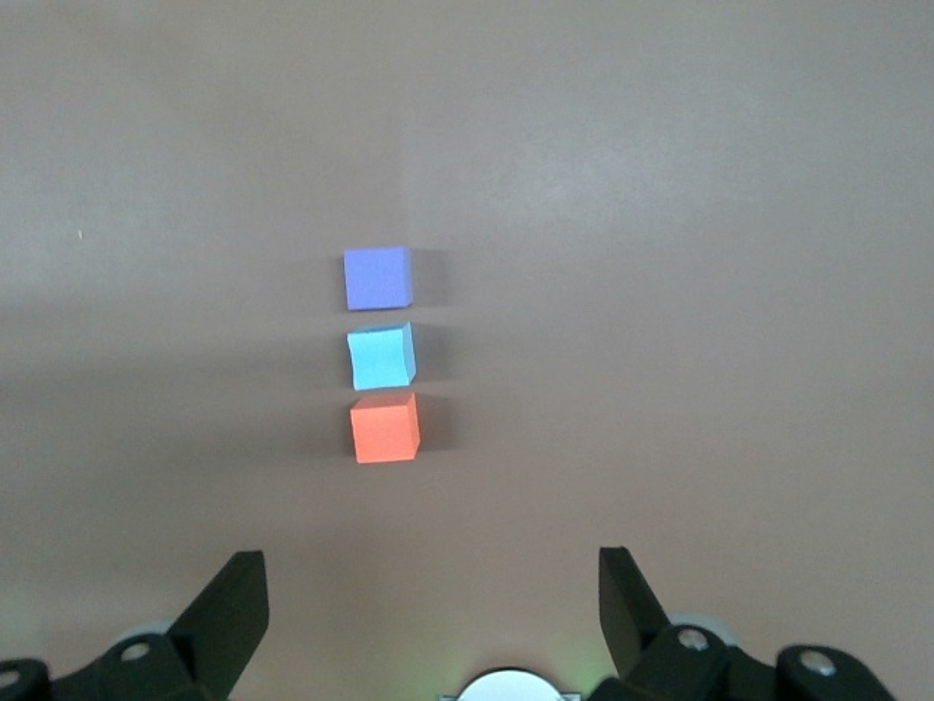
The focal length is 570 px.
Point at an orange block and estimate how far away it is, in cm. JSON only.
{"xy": [384, 419], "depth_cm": 60.1}
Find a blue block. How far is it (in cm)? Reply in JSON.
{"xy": [377, 273], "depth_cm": 56.9}
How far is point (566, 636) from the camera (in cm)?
70.6
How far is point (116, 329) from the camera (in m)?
0.656
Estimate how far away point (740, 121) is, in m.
0.590
